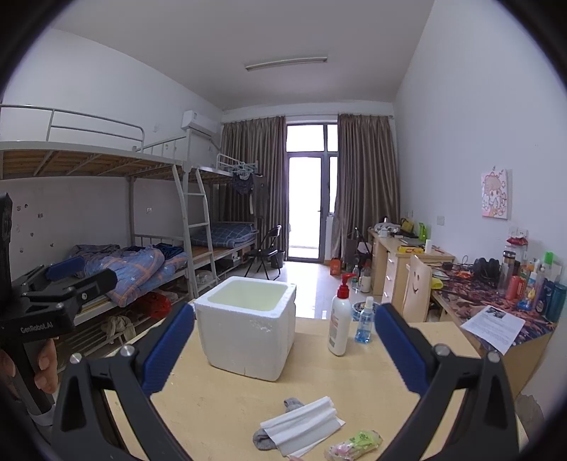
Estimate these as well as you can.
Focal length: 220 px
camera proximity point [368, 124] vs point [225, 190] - point [368, 124]
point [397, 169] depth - 10.7 ft
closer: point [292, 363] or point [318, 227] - point [292, 363]
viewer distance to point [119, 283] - 3.6 ft
